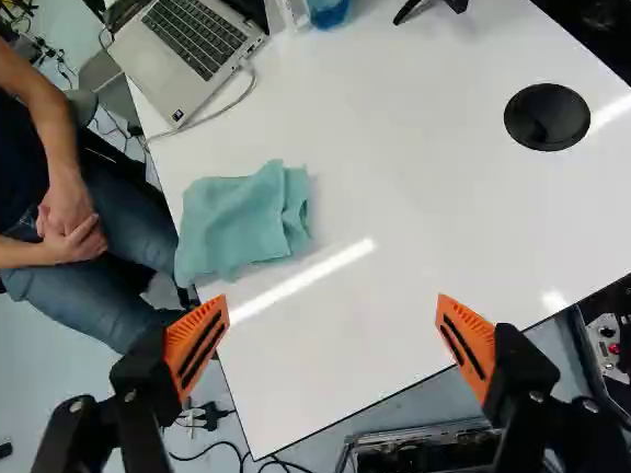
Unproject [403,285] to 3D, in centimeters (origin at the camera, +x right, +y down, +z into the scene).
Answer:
(10.1, 5.6, 29.3)

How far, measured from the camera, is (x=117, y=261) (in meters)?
0.798

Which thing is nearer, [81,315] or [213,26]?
[213,26]

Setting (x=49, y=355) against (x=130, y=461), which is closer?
(x=130, y=461)

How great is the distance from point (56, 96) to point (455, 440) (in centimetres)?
145.2

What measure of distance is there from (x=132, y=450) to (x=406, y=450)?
101.0 cm

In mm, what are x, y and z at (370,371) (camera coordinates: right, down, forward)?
(61, 150, 282)

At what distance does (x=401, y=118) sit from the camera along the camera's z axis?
1.123 feet

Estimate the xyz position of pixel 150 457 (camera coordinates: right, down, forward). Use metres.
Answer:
(-0.054, 0.072, 0.084)

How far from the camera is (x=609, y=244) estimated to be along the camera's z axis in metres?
0.242

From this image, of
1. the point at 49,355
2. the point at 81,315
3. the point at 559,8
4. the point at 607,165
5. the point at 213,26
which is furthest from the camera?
the point at 49,355

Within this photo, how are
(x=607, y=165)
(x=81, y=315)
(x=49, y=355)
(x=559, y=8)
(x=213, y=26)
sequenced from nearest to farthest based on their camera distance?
(x=607, y=165), (x=559, y=8), (x=213, y=26), (x=81, y=315), (x=49, y=355)

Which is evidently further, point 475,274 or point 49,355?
point 49,355

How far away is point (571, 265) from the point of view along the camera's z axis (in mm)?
249

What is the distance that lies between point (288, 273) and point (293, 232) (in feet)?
0.182

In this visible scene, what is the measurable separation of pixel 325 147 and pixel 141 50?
451 millimetres

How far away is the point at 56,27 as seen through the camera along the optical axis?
2352 millimetres

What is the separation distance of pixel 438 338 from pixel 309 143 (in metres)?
0.298

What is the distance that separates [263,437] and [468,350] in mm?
281

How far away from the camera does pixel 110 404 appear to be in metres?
0.104

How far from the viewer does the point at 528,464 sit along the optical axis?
2.95 inches

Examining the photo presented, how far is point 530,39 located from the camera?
31.4 cm

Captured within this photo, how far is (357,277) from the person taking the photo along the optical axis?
31.0cm
